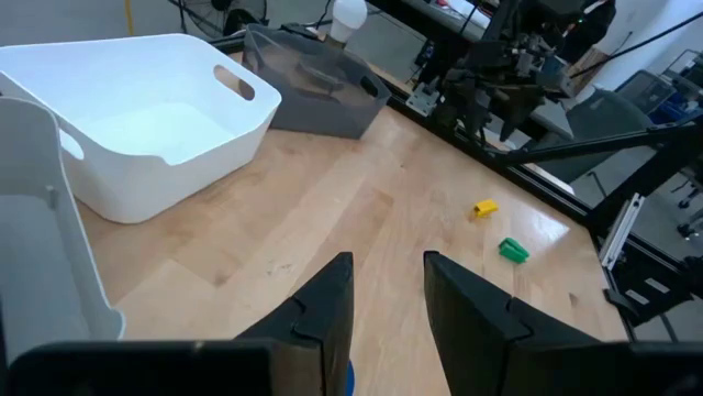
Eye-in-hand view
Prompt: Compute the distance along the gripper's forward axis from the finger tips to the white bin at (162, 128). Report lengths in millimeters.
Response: 284 mm

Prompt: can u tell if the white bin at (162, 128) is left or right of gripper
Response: left

